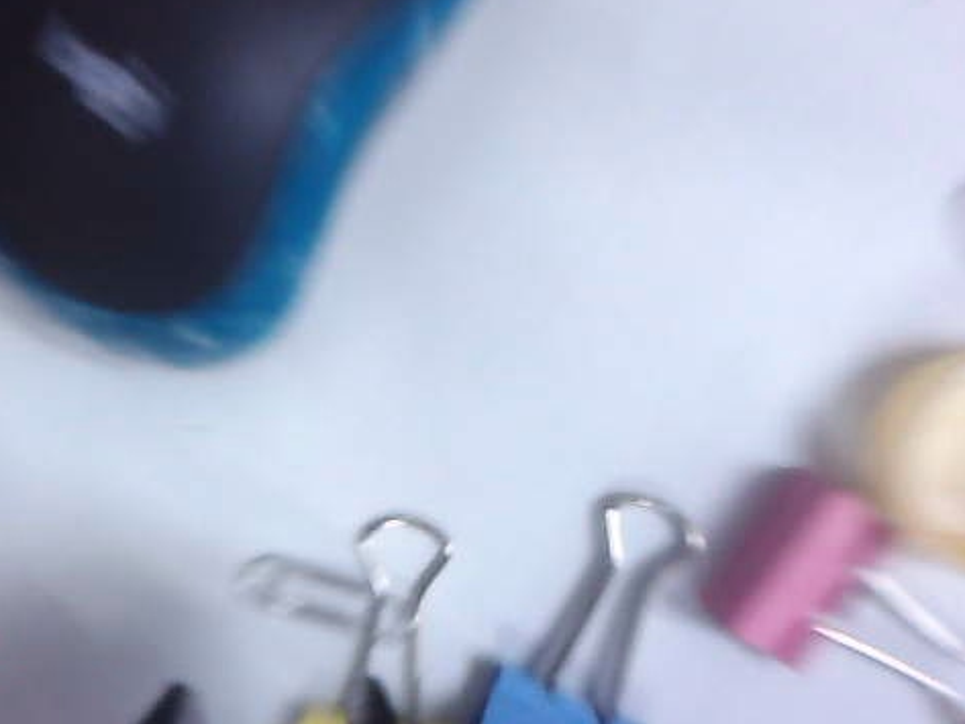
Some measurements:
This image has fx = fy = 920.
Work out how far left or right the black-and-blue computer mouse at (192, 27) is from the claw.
left 0.011 meters
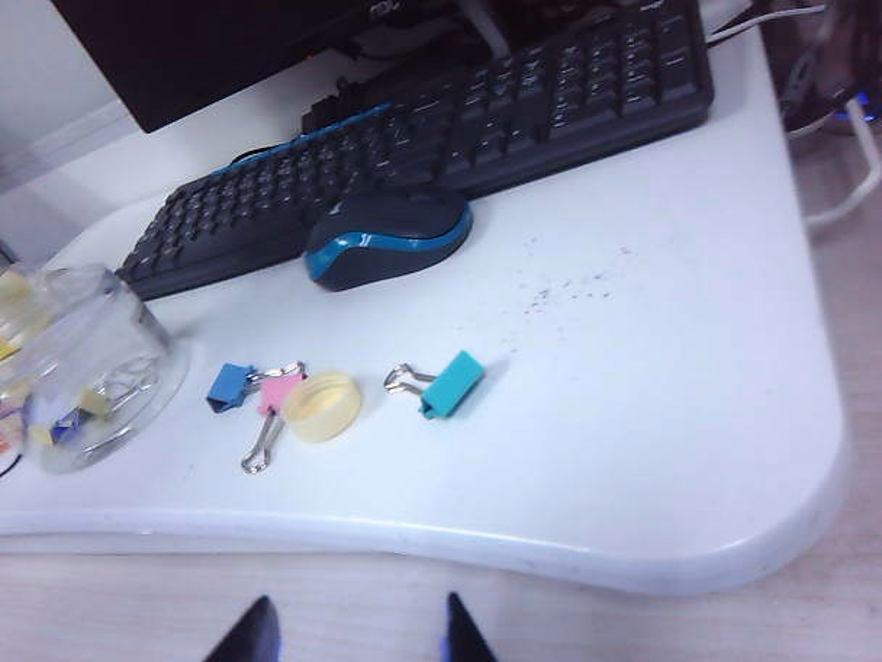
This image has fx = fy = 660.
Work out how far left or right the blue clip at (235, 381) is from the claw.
left 0.091 meters
